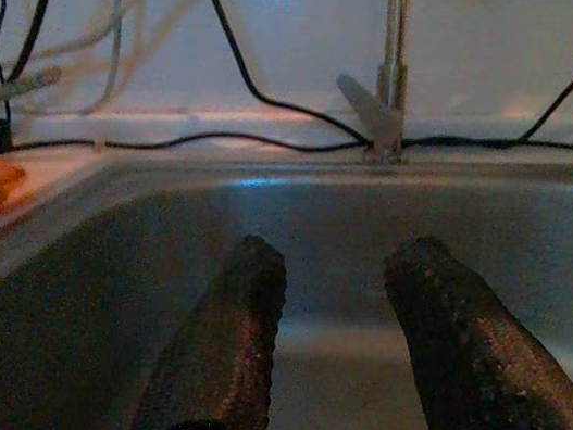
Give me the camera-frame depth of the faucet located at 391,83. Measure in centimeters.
38.6 centimeters.
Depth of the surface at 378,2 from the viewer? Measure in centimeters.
38.8 centimeters.
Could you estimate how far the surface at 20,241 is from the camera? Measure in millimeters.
272 millimeters.
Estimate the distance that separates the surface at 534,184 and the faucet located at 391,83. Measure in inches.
6.0 inches.
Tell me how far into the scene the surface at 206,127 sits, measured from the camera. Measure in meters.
0.454 meters.
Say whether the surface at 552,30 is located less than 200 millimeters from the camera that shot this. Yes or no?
No.
